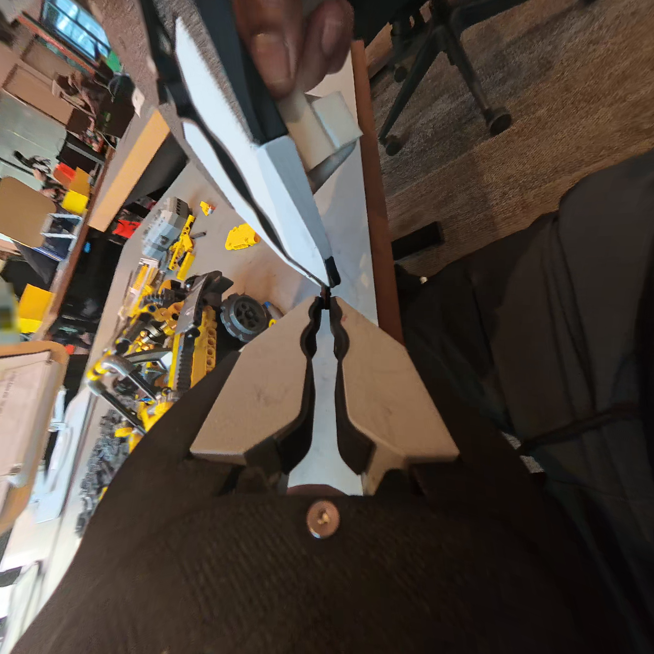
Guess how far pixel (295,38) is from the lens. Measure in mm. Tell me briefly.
98 mm.
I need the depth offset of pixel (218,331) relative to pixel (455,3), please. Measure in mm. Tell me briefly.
Close to -623 mm.
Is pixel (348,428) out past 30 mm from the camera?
yep
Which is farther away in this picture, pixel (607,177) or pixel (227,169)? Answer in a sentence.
Pixel (607,177) is more distant.
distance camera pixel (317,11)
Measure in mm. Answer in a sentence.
The depth is 118 mm.
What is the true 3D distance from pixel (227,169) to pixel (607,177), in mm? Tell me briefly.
Roughly 256 mm in a straight line.
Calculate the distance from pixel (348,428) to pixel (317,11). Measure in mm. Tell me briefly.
Estimated: 168 mm.
